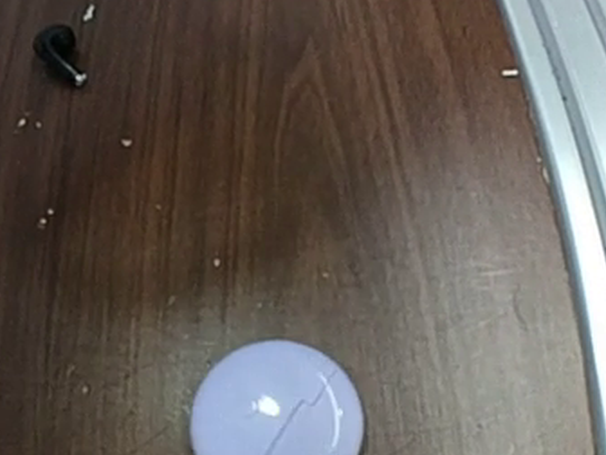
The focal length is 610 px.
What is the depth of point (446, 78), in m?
0.228
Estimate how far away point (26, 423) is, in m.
0.179
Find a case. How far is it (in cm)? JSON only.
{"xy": [276, 425], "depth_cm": 15.7}
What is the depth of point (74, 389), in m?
0.184
